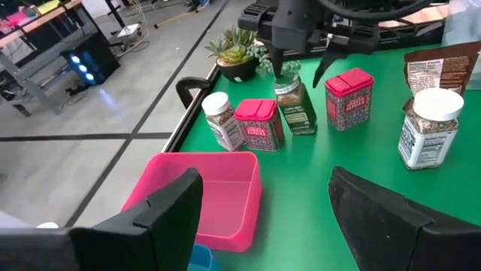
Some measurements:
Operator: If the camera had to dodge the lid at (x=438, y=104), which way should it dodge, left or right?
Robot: Left
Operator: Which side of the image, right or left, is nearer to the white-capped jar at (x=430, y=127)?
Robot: Right
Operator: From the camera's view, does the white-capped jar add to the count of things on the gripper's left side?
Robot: No
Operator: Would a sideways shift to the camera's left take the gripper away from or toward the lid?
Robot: Away from
